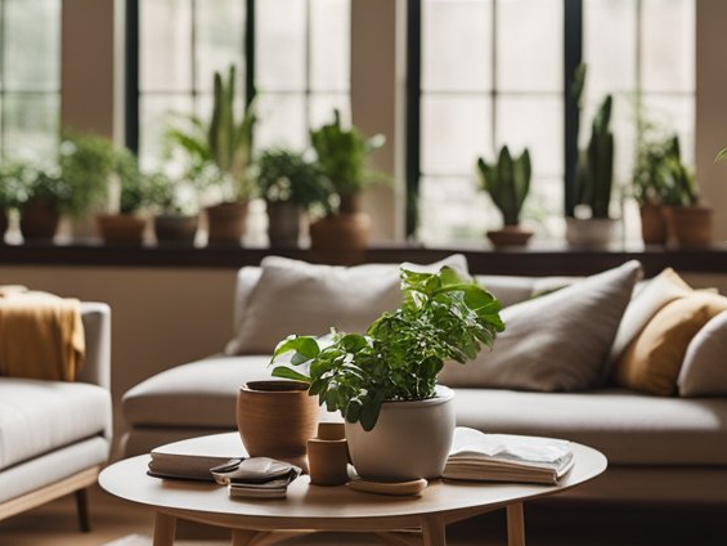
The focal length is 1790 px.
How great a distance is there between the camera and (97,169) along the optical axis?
7.14m

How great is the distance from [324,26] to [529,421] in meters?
2.70

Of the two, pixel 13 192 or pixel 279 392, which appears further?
pixel 13 192

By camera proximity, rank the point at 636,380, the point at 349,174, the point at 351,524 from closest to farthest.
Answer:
the point at 351,524 < the point at 636,380 < the point at 349,174

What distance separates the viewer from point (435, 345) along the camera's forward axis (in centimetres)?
373

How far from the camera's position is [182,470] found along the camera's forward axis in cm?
385

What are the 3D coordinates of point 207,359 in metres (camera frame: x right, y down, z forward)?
(-0.54, 0.30, 6.26)

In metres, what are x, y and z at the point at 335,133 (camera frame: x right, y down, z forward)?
(-0.11, -0.54, 7.00)

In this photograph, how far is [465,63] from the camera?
24.6 feet

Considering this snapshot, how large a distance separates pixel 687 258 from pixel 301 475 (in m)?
3.24

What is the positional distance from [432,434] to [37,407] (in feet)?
6.31

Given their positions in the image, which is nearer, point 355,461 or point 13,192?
point 355,461

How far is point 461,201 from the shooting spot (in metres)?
7.49

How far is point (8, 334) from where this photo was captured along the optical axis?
579 centimetres

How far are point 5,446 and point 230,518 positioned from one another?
169cm

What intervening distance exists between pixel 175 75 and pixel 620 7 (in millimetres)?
1858

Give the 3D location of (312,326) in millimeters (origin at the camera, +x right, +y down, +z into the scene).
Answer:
(-178, 185, 6208)

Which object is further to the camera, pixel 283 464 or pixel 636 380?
pixel 636 380

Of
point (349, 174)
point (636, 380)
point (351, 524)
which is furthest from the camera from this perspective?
point (349, 174)

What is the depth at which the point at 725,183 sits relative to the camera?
7149mm

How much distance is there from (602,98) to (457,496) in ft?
13.0

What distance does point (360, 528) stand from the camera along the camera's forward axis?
11.5 feet

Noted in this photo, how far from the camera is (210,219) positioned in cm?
714
